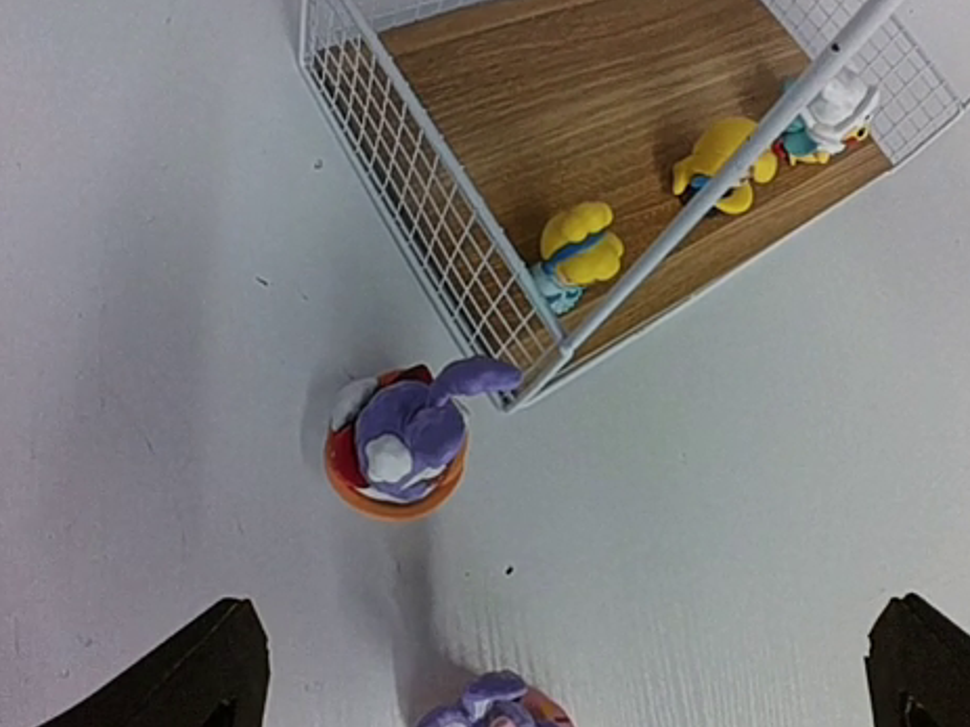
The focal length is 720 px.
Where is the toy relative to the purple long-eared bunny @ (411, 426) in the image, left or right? right
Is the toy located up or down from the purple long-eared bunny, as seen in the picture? up
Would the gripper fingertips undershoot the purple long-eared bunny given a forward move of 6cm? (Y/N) Y
